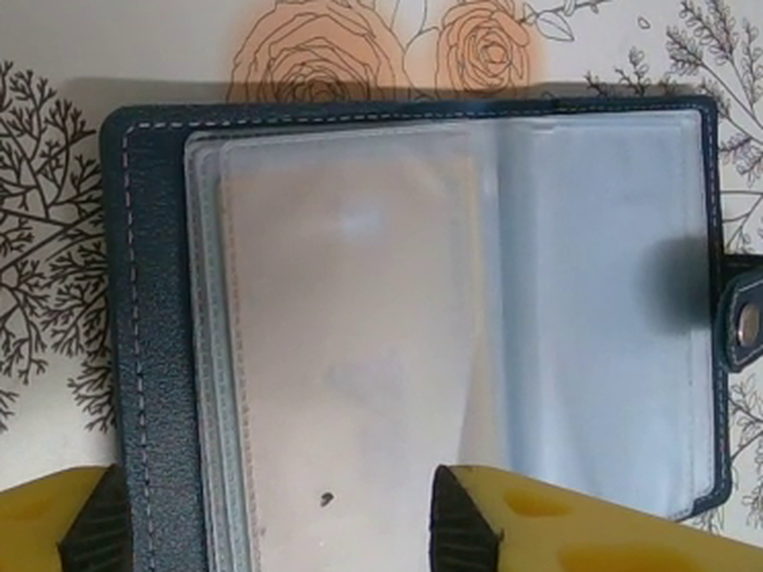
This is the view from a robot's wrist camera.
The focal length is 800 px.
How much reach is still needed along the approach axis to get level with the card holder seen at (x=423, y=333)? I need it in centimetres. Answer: I'd say 5.5 centimetres.
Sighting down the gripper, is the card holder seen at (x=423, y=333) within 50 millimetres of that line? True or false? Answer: true
